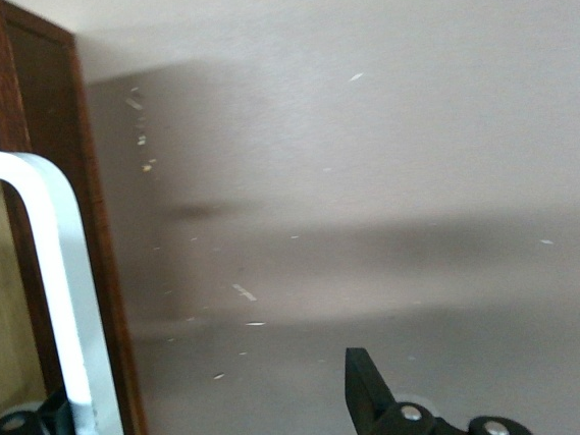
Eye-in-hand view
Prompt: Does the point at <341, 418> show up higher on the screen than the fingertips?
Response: nope

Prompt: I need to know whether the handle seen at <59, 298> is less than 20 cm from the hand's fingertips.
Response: yep

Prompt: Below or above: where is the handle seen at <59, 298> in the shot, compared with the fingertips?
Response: above

